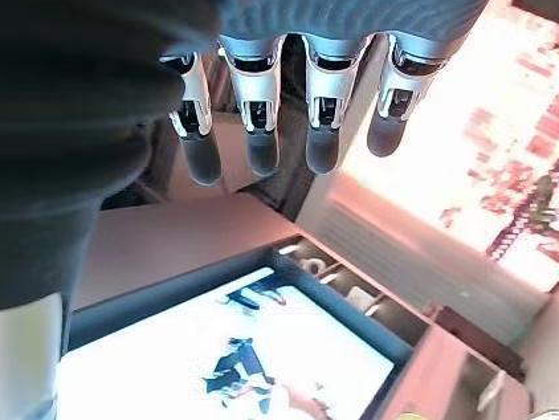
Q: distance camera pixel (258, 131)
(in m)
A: 0.203 meters
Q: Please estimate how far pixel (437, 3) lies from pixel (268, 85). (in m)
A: 0.084 meters
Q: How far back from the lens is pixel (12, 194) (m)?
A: 0.051 meters
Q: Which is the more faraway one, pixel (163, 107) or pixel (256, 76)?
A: Pixel (256, 76)
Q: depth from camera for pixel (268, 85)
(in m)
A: 0.169 meters
